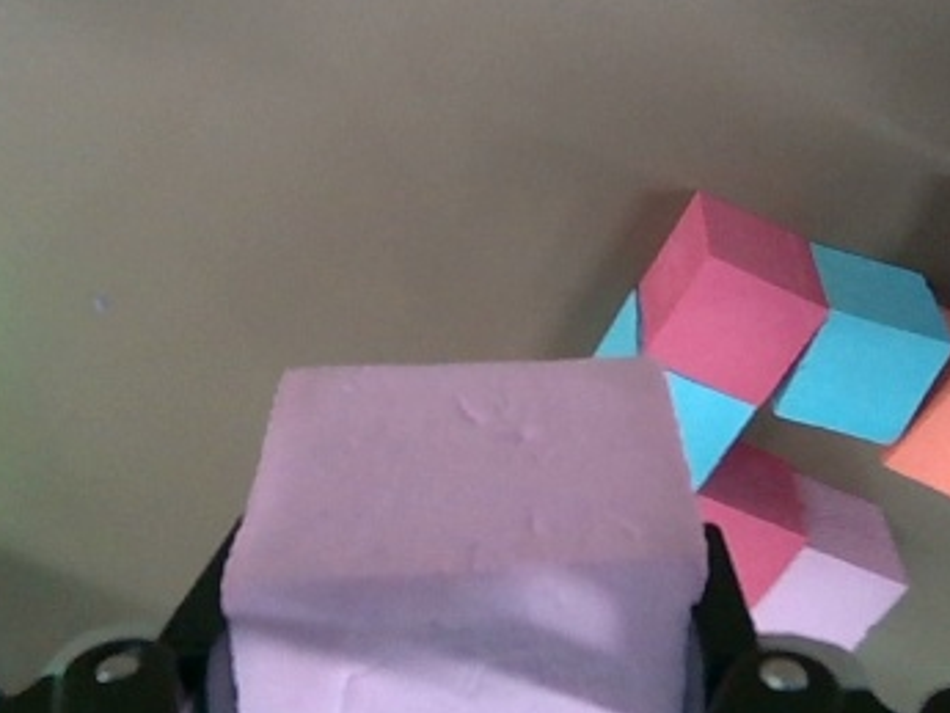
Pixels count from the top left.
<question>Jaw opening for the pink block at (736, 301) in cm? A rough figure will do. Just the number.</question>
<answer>8</answer>
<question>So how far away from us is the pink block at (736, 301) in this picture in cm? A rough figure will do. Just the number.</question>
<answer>45</answer>
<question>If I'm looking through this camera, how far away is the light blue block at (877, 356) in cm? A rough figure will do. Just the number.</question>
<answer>46</answer>
